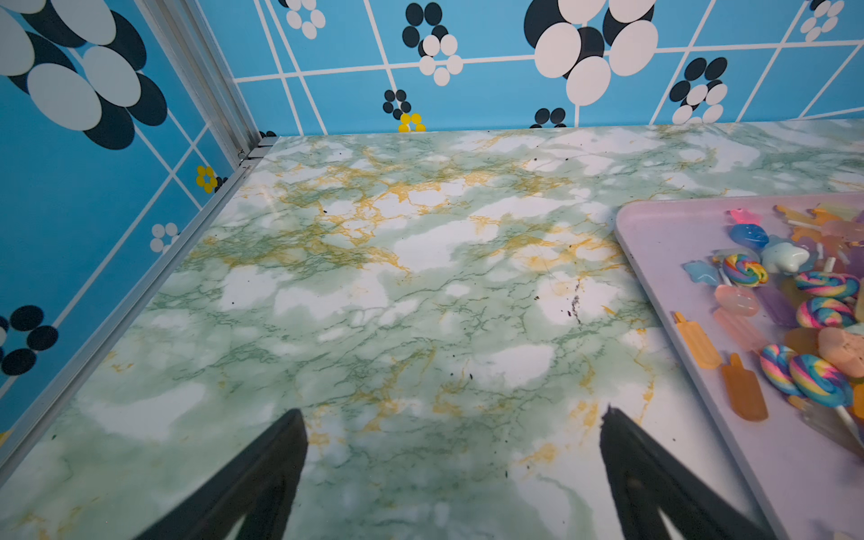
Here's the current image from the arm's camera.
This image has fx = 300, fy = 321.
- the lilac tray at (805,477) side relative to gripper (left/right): right
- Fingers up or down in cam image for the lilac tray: down
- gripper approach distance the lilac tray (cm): 2.2
